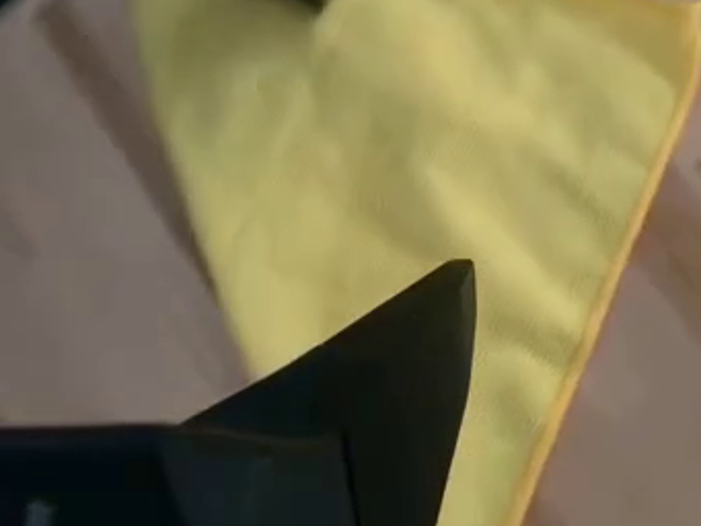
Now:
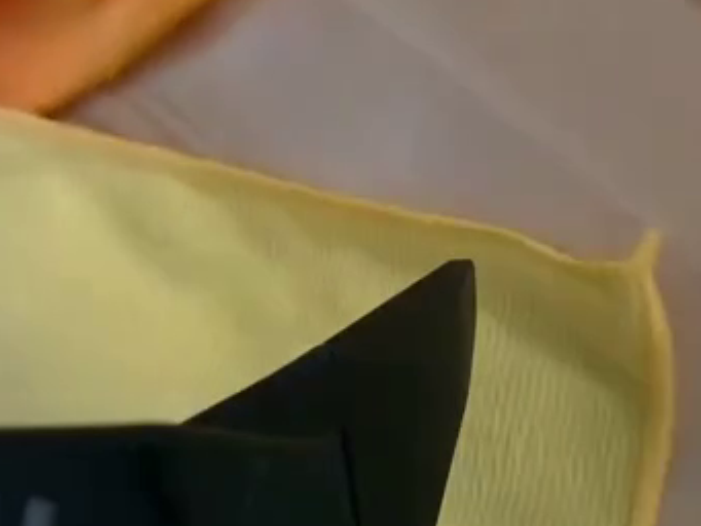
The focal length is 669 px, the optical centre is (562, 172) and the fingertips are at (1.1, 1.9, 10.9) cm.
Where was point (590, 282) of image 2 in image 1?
[665, 12]
